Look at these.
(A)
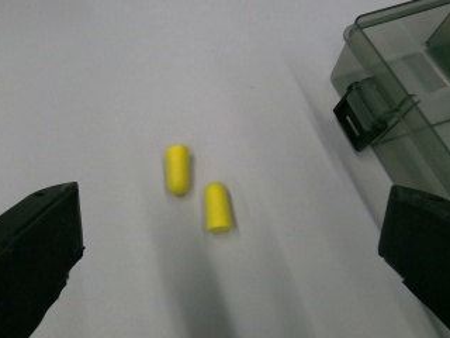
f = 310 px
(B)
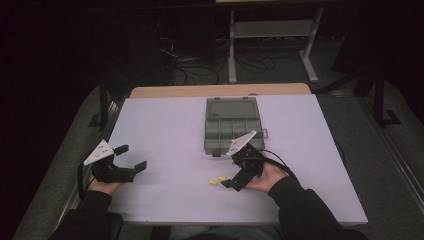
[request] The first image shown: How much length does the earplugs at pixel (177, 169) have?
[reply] 25mm
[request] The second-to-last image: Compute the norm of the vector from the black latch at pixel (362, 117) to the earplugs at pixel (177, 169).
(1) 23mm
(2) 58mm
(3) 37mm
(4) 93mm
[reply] (4) 93mm
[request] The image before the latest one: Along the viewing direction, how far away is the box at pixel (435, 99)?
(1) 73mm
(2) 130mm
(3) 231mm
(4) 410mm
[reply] (2) 130mm
